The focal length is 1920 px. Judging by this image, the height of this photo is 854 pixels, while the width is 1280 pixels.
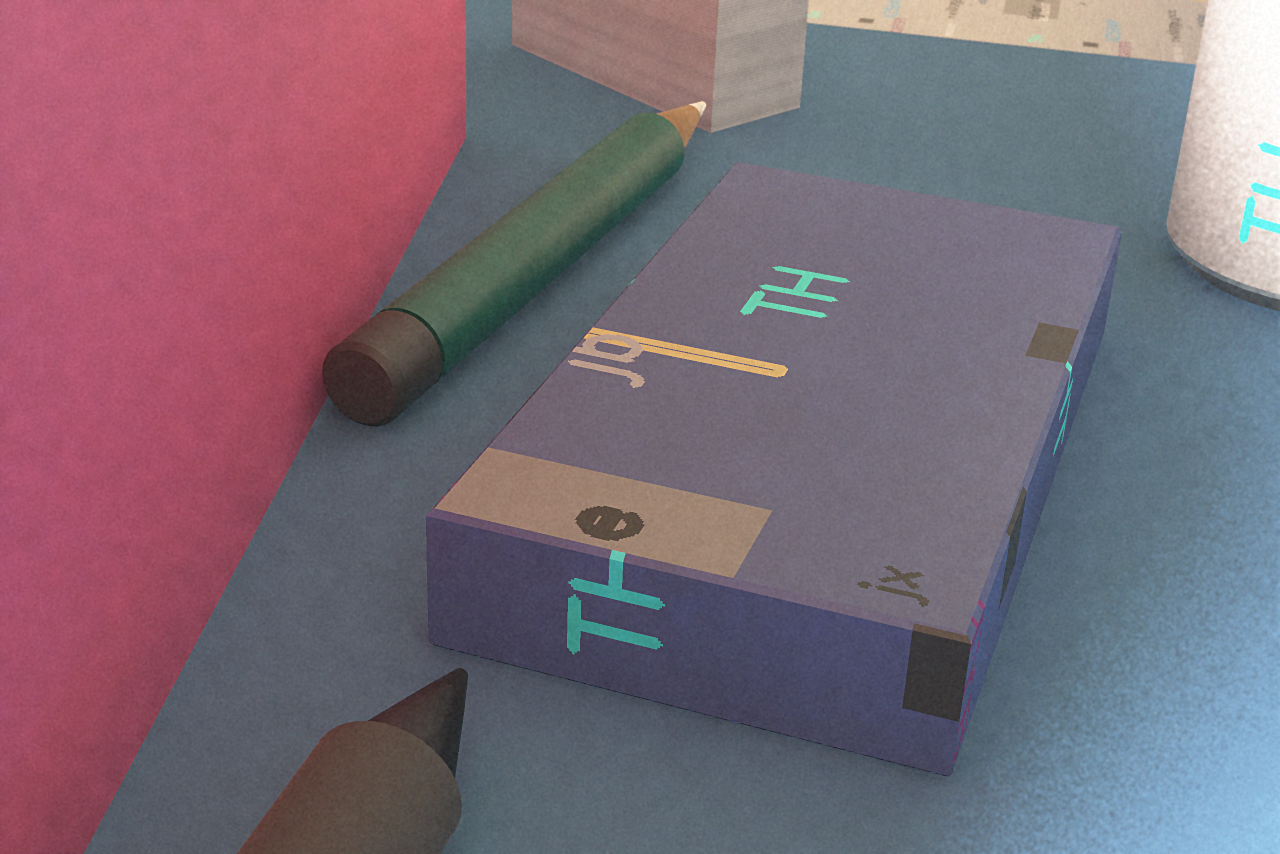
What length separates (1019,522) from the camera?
0.242m

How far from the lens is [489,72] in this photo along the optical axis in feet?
1.408

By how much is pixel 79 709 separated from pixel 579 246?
0.153 meters

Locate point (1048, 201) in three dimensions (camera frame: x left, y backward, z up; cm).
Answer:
(-8.0, -37.7, 4.4)

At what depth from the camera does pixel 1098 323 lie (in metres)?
0.307

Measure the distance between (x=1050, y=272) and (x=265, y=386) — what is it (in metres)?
0.122

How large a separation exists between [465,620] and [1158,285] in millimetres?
164

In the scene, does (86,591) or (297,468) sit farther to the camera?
(297,468)

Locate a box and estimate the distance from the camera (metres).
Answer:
(789, 465), 0.245 metres

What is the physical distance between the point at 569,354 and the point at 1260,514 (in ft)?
0.337

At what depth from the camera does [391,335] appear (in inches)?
11.31

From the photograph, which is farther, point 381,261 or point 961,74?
point 961,74

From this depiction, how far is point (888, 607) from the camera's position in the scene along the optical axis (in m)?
0.219

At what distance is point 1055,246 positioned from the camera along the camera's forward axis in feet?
1.009

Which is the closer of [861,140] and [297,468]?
[297,468]

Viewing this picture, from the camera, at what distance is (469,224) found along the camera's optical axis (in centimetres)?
35.7

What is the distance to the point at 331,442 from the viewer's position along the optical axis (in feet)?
0.939

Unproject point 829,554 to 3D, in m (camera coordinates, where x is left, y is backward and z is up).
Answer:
(-0.022, -0.228, -0.015)
